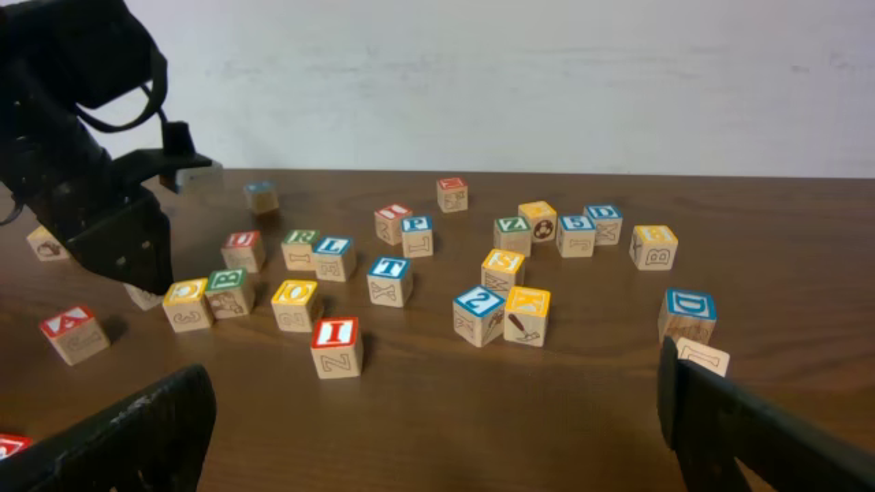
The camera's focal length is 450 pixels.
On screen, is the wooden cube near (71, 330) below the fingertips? No.
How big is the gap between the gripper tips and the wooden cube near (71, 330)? 35.7 centimeters.
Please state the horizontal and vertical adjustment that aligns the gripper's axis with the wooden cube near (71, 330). In gripper coordinates, pointing the fingers straight at the wooden cube near (71, 330) calls for a shift of 27.1 centimeters to the left and 12.3 centimeters down.
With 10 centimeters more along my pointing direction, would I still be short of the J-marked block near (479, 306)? yes
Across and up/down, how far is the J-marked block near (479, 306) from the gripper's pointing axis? The gripper should go 3.2 centimeters to the right and 10.5 centimeters down.
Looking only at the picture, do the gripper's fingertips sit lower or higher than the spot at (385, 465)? The gripper's fingertips are higher in the picture.
